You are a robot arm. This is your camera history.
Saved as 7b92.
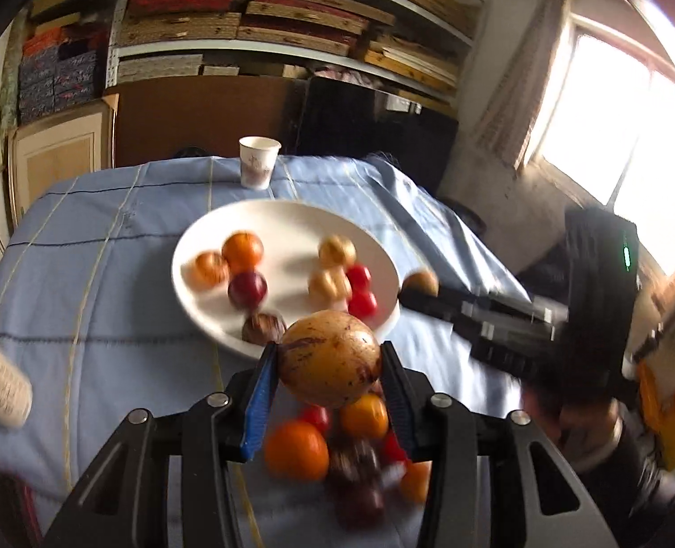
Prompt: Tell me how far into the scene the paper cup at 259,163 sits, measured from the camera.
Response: 429 mm

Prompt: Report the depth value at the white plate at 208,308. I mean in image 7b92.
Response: 245 mm

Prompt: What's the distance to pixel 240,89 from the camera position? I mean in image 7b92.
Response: 960 mm

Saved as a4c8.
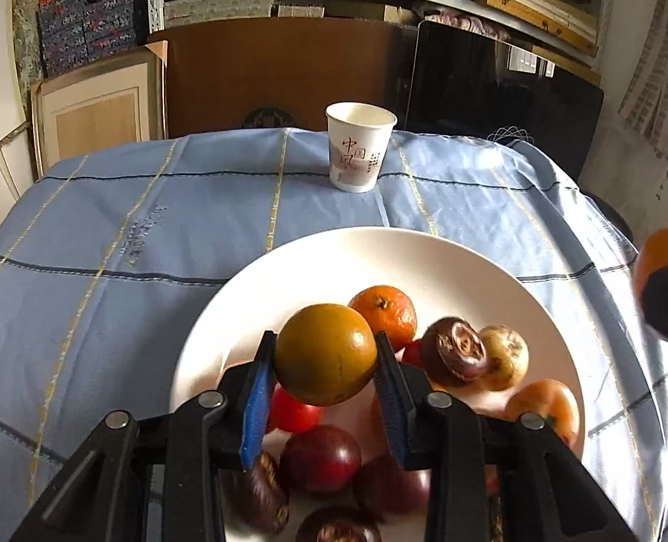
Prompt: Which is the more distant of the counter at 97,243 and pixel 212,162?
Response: pixel 212,162

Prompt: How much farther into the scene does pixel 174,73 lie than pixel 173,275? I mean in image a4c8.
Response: 612 mm

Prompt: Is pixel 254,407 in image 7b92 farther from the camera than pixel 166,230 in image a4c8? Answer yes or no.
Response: no

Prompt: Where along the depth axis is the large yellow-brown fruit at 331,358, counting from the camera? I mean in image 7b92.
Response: 102 mm

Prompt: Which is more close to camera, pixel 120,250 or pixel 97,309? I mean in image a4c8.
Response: pixel 97,309

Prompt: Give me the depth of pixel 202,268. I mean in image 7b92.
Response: 250 mm

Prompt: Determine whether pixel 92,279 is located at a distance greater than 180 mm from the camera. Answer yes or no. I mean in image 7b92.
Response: yes

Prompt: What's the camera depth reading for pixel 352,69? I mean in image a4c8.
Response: 942 mm

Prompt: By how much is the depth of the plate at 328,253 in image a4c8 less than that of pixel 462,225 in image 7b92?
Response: 306 mm

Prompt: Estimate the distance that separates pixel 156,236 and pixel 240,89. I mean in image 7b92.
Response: 1020 mm

